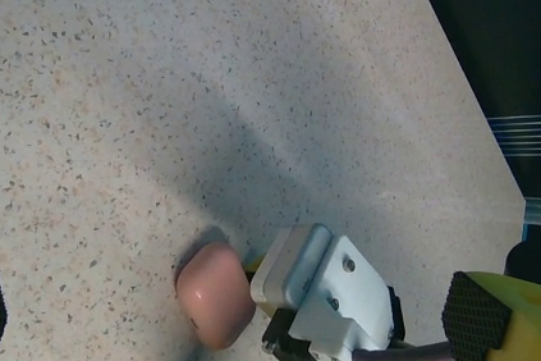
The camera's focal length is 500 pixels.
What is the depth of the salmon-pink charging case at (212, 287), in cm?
30.6
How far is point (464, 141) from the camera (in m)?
0.671
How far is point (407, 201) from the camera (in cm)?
52.5
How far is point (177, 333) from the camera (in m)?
0.287
